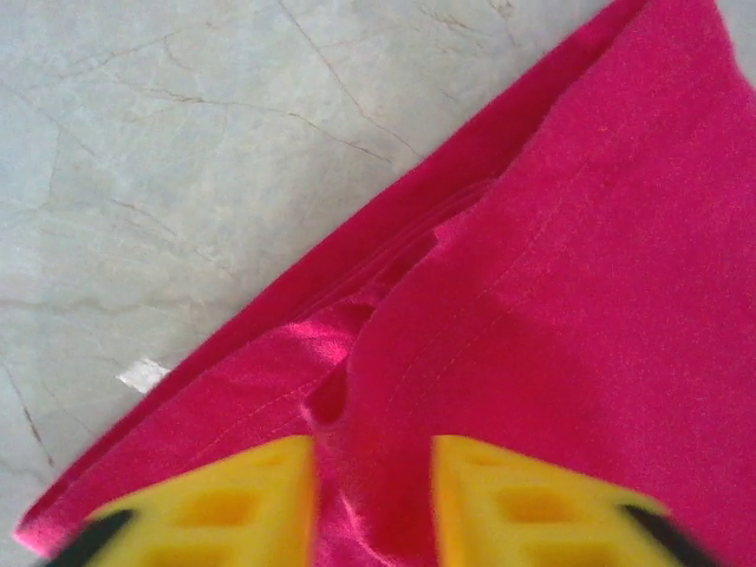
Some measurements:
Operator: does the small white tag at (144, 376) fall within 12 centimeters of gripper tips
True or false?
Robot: True.
